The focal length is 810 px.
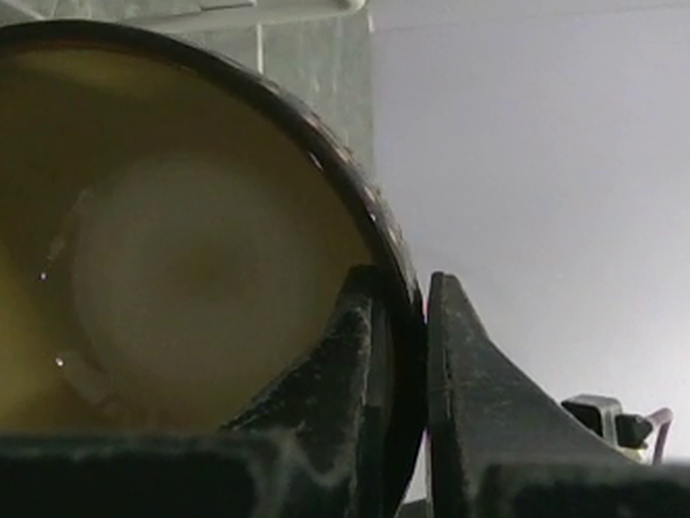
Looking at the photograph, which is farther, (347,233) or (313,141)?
(347,233)

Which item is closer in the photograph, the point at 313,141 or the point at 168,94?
the point at 313,141

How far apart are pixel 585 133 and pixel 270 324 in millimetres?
730

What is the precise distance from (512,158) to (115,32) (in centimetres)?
76.1

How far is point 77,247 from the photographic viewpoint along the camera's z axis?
0.179 metres

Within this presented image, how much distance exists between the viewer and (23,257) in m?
0.177

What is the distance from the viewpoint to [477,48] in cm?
86.9

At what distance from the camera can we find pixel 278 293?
173 mm

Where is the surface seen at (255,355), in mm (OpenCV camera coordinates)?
(-19, 20, 178)

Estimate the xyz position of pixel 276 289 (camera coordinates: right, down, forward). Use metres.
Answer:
(-0.014, 0.006, 0.173)

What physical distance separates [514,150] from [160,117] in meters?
0.737

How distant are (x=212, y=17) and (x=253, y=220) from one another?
58 mm

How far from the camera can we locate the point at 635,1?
819 mm

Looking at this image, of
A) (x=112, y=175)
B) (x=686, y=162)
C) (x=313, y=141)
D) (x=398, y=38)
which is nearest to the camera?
(x=313, y=141)

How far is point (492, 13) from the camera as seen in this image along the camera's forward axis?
0.860m

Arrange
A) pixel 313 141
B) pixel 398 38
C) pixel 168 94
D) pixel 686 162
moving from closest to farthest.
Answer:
pixel 313 141 → pixel 168 94 → pixel 686 162 → pixel 398 38

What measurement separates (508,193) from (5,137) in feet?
2.424

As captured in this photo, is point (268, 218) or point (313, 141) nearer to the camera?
point (313, 141)

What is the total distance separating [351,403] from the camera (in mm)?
87

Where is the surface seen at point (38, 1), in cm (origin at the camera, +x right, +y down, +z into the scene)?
(-11.3, -9.6, 30.3)

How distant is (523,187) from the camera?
85.3 cm

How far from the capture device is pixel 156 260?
180 millimetres
